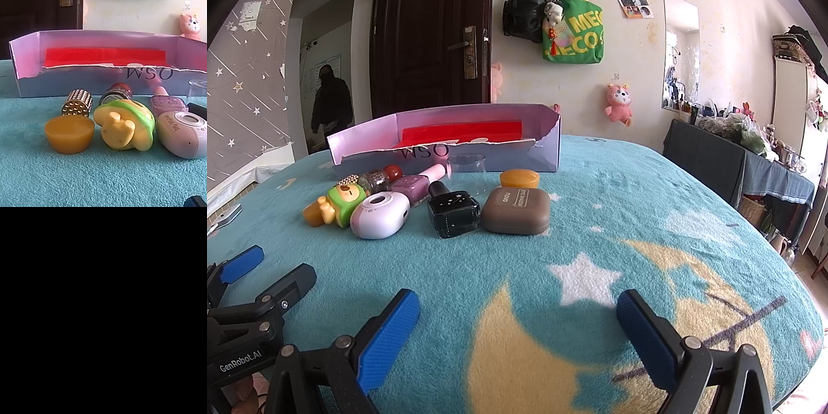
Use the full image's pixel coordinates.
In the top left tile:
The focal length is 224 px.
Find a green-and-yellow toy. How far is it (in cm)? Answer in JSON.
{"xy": [125, 125], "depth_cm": 14.5}
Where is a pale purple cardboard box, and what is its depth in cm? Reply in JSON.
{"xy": [127, 76], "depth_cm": 24.7}
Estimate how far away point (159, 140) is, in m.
0.173
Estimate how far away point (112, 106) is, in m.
0.155
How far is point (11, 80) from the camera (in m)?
0.335
